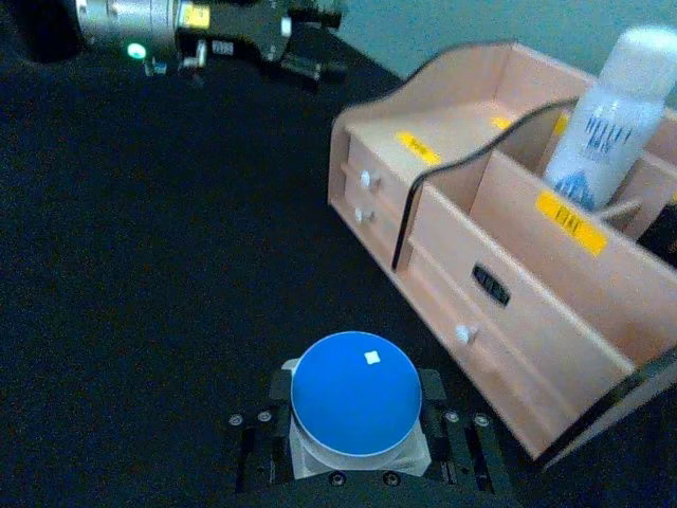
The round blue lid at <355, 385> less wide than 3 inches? yes
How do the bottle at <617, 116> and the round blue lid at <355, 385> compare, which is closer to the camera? The round blue lid, it seems.
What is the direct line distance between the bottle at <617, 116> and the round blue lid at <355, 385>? They're about 8.2 inches apart.
